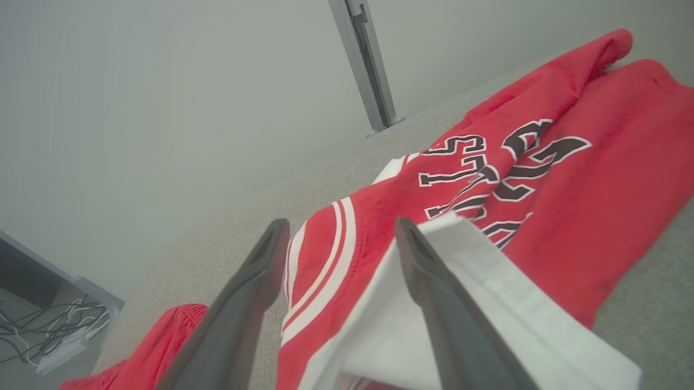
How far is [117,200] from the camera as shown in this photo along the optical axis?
0.64 metres

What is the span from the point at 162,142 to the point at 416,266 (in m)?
0.69

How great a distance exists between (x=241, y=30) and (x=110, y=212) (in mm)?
548

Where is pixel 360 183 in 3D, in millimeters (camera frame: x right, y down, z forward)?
(16, -29, 307)

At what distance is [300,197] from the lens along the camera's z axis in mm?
342

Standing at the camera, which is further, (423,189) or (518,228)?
(423,189)

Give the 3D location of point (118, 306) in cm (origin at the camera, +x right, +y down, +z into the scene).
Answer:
(-72.0, 31.2, 81.8)

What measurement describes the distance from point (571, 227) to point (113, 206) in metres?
0.87

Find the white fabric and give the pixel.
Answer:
(487, 308)

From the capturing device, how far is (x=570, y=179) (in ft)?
0.60

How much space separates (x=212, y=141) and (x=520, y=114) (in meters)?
0.60

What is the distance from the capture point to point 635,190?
169mm

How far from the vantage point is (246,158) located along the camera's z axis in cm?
65.4

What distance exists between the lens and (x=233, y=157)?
2.117 ft

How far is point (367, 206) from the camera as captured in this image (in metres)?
0.21

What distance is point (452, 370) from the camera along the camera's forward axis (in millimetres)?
60

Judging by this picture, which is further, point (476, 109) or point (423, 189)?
point (476, 109)

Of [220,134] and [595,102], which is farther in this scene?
[220,134]
